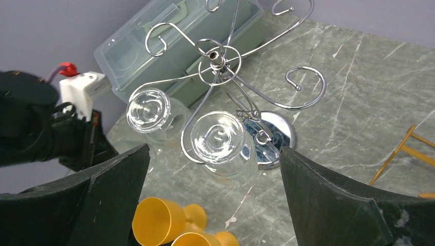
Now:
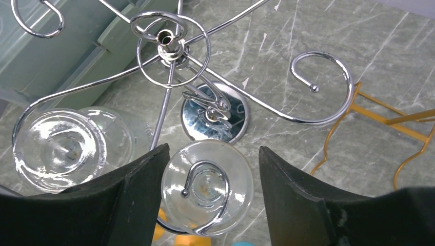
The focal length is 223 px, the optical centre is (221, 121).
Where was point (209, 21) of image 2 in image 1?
[273, 64]
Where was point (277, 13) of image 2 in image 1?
[335, 60]
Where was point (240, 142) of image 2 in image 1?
hidden
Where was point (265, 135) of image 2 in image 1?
hidden
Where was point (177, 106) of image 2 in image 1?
hidden
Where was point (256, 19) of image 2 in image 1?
[314, 64]
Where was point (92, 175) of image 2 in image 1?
[159, 125]
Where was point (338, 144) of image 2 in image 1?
[388, 187]
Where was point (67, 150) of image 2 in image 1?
[149, 111]
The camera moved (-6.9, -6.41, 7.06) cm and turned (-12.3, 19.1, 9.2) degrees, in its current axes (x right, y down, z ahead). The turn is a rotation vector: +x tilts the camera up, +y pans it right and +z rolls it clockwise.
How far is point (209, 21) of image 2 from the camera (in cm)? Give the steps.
Same point in image 1: (273, 64)
Lens distortion: small
With the camera's turn undone = (273, 64) rotated by (12.3, -19.1, -9.2) degrees = (184, 8)
Parallax in x = 184 - 209 = -25 px
Pixels from centre = 184 - 221 = -37 px
Depth = (focal length · move right - pixels from centre · move ahead) / parallax = (223 · (-6.9) - (-37) · 7.06) / (-25) = (-1538.7 - (-261.22)) / (-25) = -1277.48 / (-25) = 51.1 cm
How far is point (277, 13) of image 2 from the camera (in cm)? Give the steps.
Same point in image 1: (335, 60)
Lens distortion: small
With the camera's turn undone = (335, 60) rotated by (12.3, -19.1, -9.2) degrees = (244, 2)
Parallax in x = 244 - 277 = -33 px
Pixels from centre = 244 - 221 = 23 px
Depth = (focal length · move right - pixels from centre · move ahead) / parallax = (223 · (-6.9) - 23 · 7.06) / (-33) = (-1538.7 - 162.38) / (-33) = -1701.08 / (-33) = 51.5 cm
